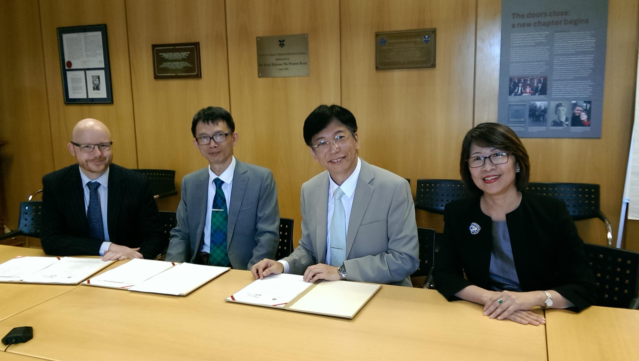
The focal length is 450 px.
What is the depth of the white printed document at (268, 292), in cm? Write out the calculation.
Edges: (226, 299), (311, 284)
True size ≈ 34.1 cm
Size in pixels = √((311 - 226)² + (299 - 284)²) = 86 px
Depth = focal length × true size / size in pixels = 450 × 34.1 / 86 = 178.4 cm
